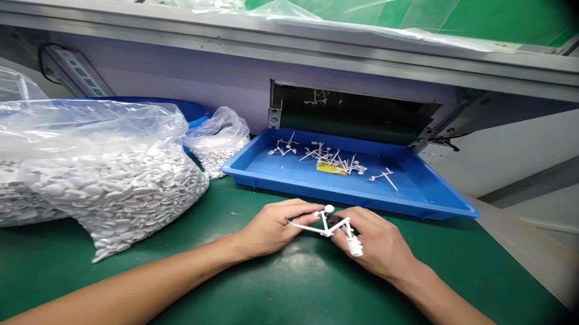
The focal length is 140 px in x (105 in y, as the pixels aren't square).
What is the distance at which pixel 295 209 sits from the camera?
0.711 ft

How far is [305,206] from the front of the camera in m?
0.226

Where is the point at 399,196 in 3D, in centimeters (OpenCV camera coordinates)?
(30.5, 12.4, 39.3)

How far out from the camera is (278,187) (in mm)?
362

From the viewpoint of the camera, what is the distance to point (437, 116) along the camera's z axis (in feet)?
1.524

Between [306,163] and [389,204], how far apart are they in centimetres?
26.8

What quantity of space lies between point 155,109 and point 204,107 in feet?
1.264

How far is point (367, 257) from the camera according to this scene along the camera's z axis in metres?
0.192

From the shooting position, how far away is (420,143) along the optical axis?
453 mm

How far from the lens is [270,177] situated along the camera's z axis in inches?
12.63

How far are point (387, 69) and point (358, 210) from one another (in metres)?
0.313

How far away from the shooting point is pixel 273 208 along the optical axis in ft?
0.714

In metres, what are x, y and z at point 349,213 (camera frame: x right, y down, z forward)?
(0.098, 0.111, 0.234)

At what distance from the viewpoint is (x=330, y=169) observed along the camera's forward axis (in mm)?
473

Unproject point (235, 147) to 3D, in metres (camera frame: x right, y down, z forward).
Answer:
(-0.149, -0.055, 0.408)
